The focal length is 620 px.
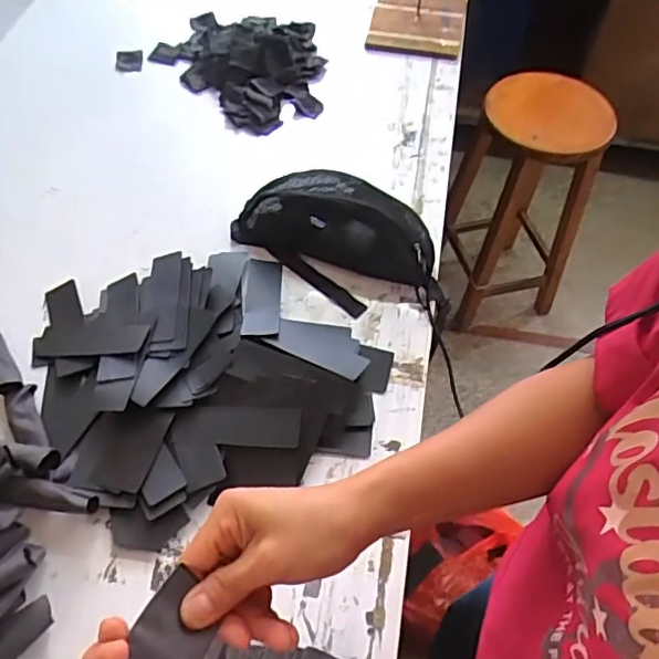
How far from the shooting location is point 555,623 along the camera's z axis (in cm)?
38.7

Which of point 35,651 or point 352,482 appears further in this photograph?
point 35,651

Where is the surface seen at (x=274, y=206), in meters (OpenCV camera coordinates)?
(-0.080, -0.179, 0.898)

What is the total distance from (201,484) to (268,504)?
33.6 centimetres

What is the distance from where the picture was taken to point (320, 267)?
2.902 ft

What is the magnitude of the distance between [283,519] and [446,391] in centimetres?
134.8

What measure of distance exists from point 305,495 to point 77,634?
1.238 feet

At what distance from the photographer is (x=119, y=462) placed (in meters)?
0.700

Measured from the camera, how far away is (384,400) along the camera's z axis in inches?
30.41

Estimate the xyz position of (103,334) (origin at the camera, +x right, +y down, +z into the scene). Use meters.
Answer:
(-0.290, 0.006, 0.792)

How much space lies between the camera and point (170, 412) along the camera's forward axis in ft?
2.411

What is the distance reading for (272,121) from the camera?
1068 millimetres

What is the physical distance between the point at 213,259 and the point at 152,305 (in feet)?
0.376

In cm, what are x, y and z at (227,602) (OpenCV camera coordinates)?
(-6.0, 16.1, 36.4)

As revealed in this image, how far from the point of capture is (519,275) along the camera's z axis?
6.223ft

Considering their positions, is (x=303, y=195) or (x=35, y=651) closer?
(x=35, y=651)

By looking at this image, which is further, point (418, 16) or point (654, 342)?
point (418, 16)

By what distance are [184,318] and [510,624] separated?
1.711 feet

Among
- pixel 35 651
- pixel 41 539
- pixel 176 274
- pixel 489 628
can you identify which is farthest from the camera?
pixel 176 274

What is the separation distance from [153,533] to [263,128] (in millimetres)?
681

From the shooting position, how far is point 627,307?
45.2cm

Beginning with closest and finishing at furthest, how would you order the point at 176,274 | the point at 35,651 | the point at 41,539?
the point at 35,651 < the point at 41,539 < the point at 176,274

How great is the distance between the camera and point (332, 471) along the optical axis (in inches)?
28.42
